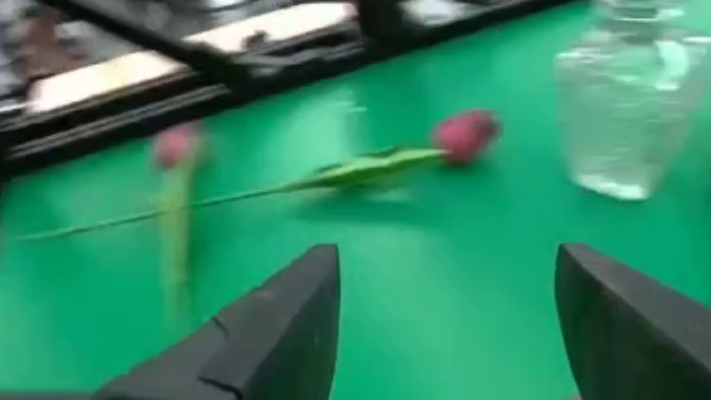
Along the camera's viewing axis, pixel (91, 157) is 51.7 cm out.
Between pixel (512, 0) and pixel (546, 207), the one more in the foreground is pixel (546, 207).
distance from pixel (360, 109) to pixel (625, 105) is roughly 23.3 cm
